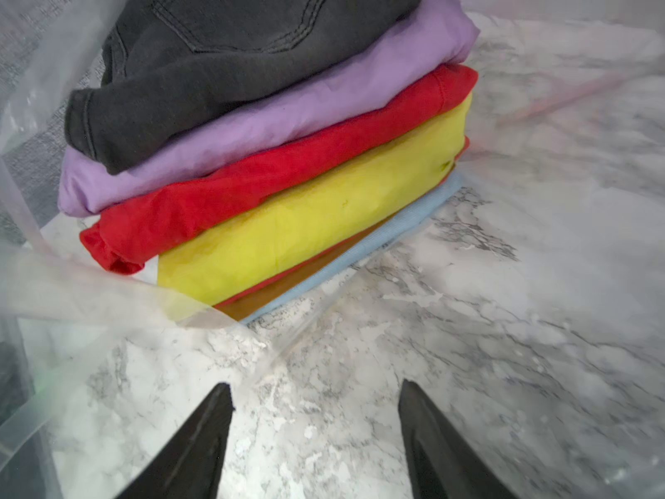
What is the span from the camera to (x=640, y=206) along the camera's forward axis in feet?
0.801

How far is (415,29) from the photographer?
0.575ft

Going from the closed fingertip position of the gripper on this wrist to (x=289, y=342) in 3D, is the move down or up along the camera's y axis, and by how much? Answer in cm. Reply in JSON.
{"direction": "down", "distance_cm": 2.9}

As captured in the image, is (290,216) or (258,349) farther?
(258,349)

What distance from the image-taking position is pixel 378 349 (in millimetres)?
233

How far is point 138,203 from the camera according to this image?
0.176 m

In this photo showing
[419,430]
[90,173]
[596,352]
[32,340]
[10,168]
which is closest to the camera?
[419,430]

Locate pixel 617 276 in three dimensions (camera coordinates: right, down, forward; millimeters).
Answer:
(212, 19, 223)

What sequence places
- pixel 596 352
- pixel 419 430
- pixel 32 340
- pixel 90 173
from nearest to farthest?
pixel 419 430 → pixel 90 173 → pixel 596 352 → pixel 32 340

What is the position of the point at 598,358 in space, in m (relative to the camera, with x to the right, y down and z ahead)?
(0.178, 0.068, 0.202)

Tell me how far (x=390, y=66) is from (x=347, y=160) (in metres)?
0.058

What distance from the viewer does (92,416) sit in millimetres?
257

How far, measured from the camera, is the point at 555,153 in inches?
11.20

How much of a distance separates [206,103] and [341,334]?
0.191 metres

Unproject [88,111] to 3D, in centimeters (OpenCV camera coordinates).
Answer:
(-13.4, -7.0, 14.3)

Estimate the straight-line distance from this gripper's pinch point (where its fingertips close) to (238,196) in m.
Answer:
0.133

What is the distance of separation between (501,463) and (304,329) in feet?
0.524

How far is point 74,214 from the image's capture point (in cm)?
18.1

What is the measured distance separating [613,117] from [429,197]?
0.684ft

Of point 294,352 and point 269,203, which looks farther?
point 294,352

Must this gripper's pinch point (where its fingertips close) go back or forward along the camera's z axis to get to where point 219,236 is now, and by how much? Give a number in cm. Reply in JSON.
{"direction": "forward", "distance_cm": 9.9}

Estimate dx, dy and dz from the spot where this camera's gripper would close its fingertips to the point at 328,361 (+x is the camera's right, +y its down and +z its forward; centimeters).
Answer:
(0.1, 3.9, 14.0)

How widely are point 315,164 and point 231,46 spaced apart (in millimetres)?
83

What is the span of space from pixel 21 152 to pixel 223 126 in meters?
0.487

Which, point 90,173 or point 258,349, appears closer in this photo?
point 90,173

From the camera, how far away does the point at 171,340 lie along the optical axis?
0.277 m

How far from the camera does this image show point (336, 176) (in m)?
0.199
